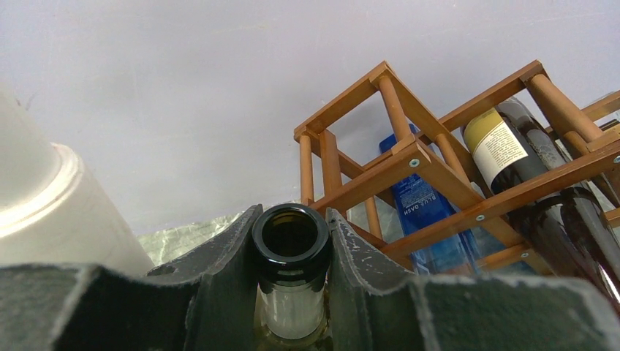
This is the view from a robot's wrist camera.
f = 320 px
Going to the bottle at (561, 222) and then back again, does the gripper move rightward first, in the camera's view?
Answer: yes
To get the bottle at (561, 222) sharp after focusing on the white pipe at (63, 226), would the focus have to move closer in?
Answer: no
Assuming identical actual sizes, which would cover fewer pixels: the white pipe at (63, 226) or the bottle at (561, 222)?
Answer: the bottle
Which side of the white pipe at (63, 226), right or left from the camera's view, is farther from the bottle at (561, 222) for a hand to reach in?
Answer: left
